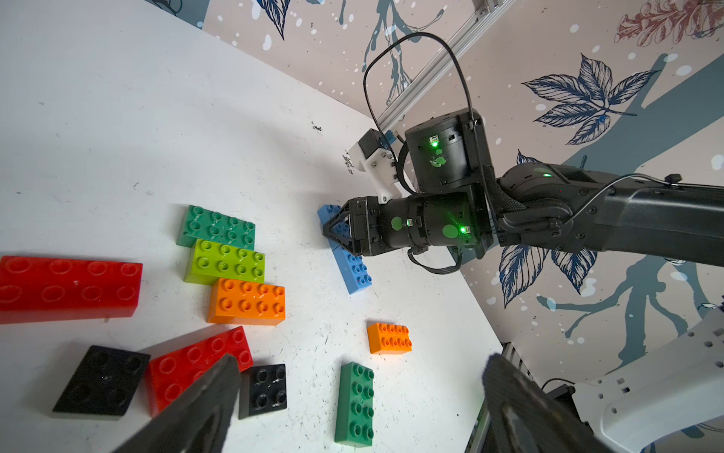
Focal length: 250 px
**Question:** please estimate depth for the dark green brick at pixel [355, 412]
[centimetres]
**Answer:** 24.3cm

**Question:** Compute the real length of the orange brick at pixel [245, 302]. [centimetres]
**Answer:** 6.5cm

**Question:** hey which is further back, the orange brick at pixel [245, 302] or the smaller black square at pixel [104, 382]
**Answer:** The orange brick

**Question:** The orange brick at pixel [245, 302] and the smaller black square at pixel [104, 382]: distance? [centimetres]
**Answer:** 9.3cm

